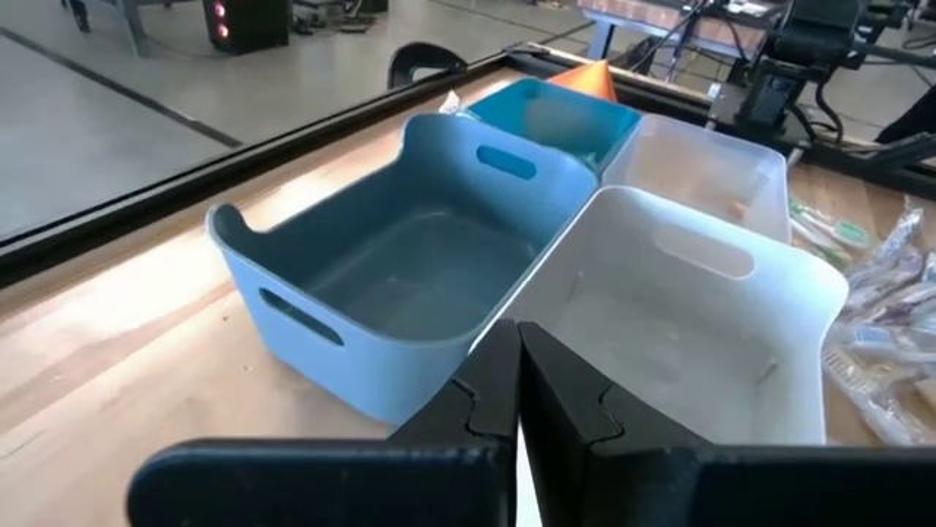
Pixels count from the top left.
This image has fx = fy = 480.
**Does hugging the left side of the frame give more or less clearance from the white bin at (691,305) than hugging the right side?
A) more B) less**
A

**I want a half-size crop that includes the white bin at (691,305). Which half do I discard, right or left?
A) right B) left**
B

